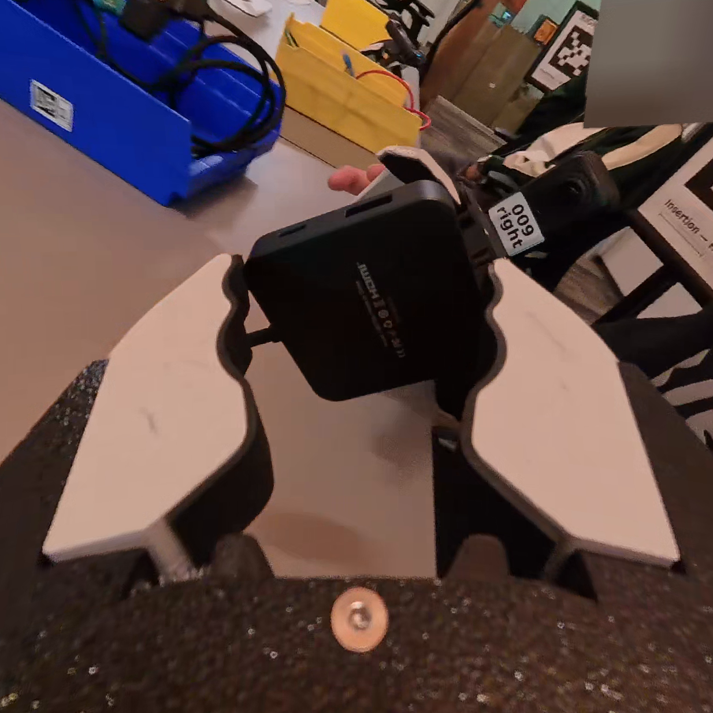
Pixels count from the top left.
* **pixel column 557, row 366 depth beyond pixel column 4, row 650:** 0.033 m
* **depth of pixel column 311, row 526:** 0.337 m
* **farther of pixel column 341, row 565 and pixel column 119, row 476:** Pixel column 341, row 565
